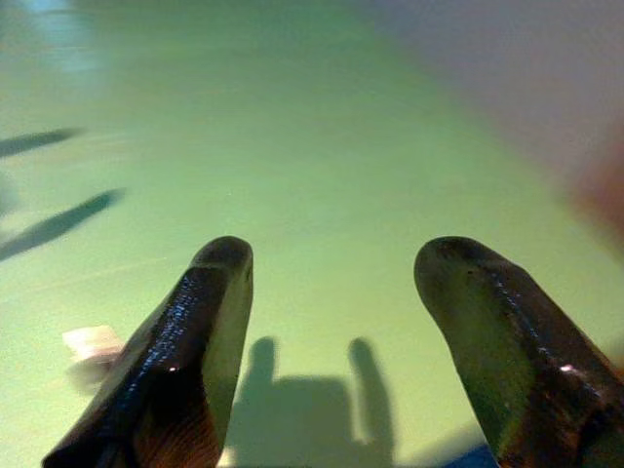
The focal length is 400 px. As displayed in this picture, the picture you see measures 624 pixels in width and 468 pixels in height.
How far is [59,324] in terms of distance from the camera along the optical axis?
222 millimetres

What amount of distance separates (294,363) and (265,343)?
2.0 centimetres

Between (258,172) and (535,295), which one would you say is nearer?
(535,295)

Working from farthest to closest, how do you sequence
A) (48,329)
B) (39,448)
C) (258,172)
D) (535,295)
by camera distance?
(258,172), (48,329), (39,448), (535,295)

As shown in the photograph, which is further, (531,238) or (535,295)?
(531,238)

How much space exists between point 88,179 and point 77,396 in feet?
0.519

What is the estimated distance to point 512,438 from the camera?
68 millimetres

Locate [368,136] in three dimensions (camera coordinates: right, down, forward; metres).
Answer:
(0.051, -0.088, 0.358)

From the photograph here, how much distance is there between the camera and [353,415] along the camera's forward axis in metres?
0.208

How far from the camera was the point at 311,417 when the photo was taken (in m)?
0.206

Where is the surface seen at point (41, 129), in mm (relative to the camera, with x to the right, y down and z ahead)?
(-218, -84, 316)

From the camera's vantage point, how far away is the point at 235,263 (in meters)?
0.085

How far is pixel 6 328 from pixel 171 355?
0.722 feet

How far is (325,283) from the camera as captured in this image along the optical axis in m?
0.255

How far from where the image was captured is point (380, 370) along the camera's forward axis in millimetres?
224

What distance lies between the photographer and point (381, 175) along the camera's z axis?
0.327 metres

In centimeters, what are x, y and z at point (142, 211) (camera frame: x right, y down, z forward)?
(-11.9, -1.6, 27.7)

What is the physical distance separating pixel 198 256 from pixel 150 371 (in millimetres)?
34

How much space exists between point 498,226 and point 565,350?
0.872ft

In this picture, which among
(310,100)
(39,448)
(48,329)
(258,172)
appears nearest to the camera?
(39,448)

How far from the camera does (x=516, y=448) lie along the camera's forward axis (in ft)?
0.222

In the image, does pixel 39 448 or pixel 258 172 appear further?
pixel 258 172

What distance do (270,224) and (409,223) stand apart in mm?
103
